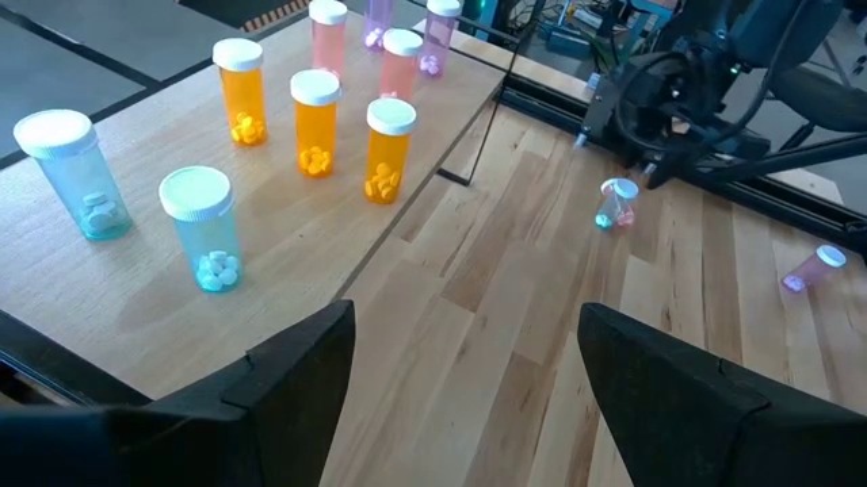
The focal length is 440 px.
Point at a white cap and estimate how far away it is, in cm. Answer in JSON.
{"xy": [197, 198], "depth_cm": 17.6}
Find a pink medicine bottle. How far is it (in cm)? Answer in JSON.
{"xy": [827, 259], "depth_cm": 48.7}
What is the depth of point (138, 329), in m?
0.20
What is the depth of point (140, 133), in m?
0.28
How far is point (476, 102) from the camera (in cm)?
38.3
